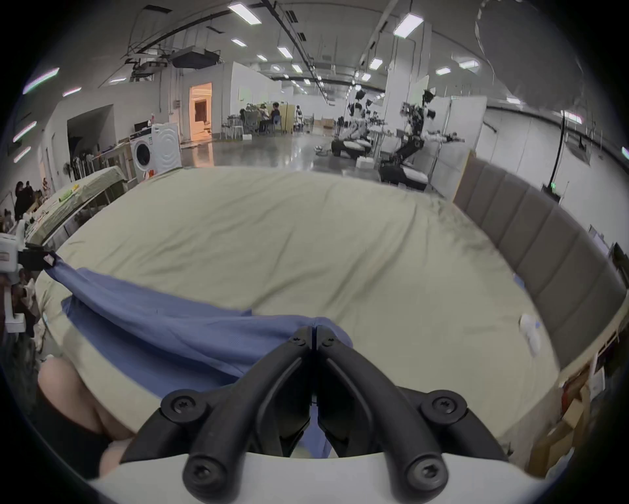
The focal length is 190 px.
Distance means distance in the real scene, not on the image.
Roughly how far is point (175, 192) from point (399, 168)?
97.03 inches

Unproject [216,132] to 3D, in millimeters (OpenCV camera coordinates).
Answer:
(-3839, -4711, 5694)

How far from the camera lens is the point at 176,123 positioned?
6.205 ft

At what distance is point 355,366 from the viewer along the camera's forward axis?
2.94 inches

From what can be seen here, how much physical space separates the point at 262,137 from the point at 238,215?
6571mm

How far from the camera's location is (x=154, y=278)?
307 millimetres

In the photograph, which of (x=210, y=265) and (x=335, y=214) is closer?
(x=210, y=265)

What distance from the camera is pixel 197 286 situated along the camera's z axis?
0.316 m

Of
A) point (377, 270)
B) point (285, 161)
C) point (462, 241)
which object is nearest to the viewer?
point (377, 270)

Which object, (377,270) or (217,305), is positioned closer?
(217,305)

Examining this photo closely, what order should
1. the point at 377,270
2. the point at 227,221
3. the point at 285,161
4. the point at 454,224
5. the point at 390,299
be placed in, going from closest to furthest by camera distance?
1. the point at 390,299
2. the point at 377,270
3. the point at 227,221
4. the point at 454,224
5. the point at 285,161

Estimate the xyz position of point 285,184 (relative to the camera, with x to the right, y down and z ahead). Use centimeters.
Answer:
(-12.8, -29.5, 77.6)

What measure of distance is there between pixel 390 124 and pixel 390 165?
3958 mm

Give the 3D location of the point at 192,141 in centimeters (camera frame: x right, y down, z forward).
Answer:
(-490.5, -446.7, 558.2)

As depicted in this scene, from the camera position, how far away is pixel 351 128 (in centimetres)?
333.8

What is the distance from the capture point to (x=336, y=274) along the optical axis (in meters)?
0.386

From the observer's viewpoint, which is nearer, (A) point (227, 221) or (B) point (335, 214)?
(A) point (227, 221)

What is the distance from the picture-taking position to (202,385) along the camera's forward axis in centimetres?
15.4

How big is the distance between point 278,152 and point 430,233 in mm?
3969

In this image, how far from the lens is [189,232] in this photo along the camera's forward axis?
1.460 ft

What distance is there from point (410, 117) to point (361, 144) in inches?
74.80

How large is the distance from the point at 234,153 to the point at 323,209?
3963mm

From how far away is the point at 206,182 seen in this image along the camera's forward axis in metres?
0.755
